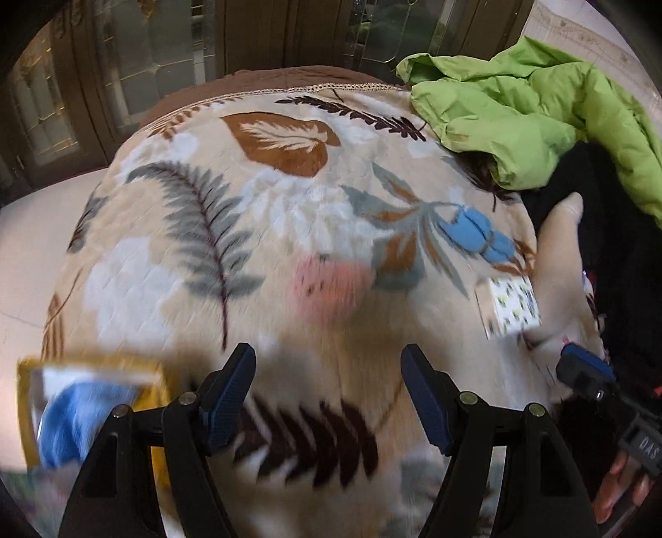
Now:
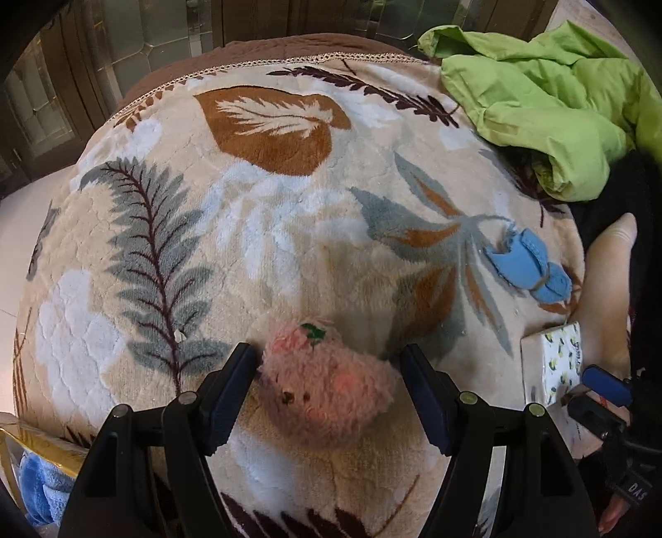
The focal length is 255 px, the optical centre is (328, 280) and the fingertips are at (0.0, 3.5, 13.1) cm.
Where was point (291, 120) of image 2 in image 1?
[298, 140]
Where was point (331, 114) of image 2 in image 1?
[326, 135]
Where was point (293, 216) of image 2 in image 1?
[304, 201]
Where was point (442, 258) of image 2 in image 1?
[405, 227]
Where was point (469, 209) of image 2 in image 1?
[428, 198]
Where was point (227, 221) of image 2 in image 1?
[260, 203]
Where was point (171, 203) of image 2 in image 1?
[217, 192]
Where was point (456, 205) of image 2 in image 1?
[417, 196]
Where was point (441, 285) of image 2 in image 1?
[404, 244]
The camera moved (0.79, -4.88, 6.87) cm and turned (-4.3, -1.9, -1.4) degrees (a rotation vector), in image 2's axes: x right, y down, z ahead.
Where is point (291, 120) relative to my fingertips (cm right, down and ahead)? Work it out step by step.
Match in image 1: (298, 140)
Lens distortion: too large to triangulate
Depth ~ 16.8 cm
Right of the camera ~ -2.9 cm
Down from the camera ~ -12.3 cm
Offset = (right, down, depth) - fingertips = (-2.9, -12.3, 16.8) - (0.0, 3.5, 13.1) = (-2.9, -15.8, 3.7) cm
Would closing now pinch that exact spot? no
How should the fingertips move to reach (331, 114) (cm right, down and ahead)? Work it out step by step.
Match in image 1: (326, 135)
Lens distortion: too large to triangulate
Depth ~ 17.4 cm
Right of the camera ~ 0.2 cm
Down from the camera ~ -13.3 cm
Offset = (right, down, depth) - fingertips = (0.2, -13.3, 17.4) - (0.0, 3.5, 13.1) = (0.2, -16.8, 4.3) cm
Would closing now pinch that exact spot? no
